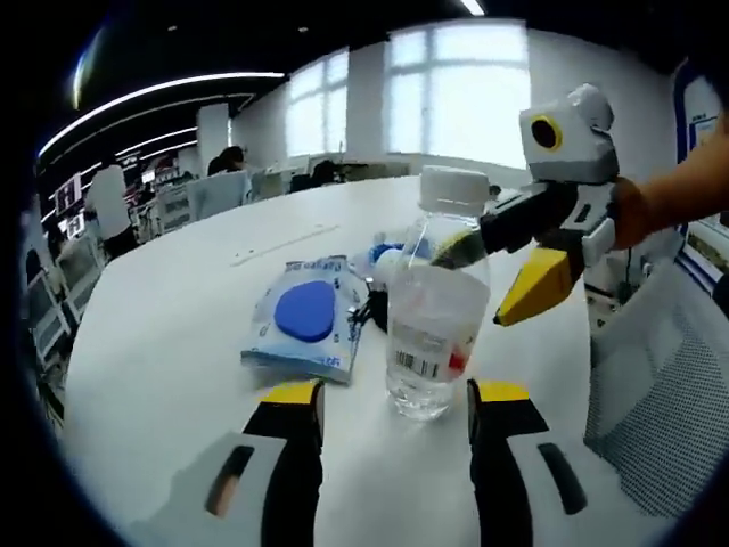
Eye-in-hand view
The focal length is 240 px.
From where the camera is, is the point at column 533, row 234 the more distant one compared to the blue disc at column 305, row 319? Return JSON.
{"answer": false}
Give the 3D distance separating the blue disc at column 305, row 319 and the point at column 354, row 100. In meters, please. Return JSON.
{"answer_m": 3.381}
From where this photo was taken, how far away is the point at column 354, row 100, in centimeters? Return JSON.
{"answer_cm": 255.8}
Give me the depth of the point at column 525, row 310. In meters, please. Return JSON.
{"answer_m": 0.102}
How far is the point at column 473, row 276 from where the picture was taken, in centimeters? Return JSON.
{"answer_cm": 10.6}
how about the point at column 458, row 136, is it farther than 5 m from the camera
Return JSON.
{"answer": false}
